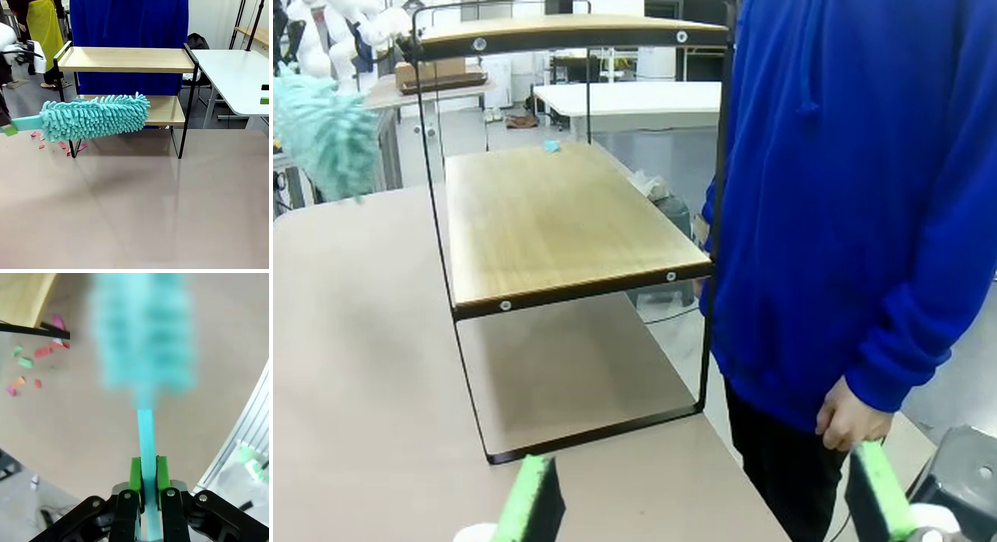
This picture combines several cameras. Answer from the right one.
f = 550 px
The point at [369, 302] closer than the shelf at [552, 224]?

no

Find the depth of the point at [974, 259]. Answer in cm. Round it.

43 cm

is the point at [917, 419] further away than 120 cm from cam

yes

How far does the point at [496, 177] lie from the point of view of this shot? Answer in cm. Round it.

62 cm

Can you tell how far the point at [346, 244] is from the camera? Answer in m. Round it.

0.85 m

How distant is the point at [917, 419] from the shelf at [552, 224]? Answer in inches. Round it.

64 in

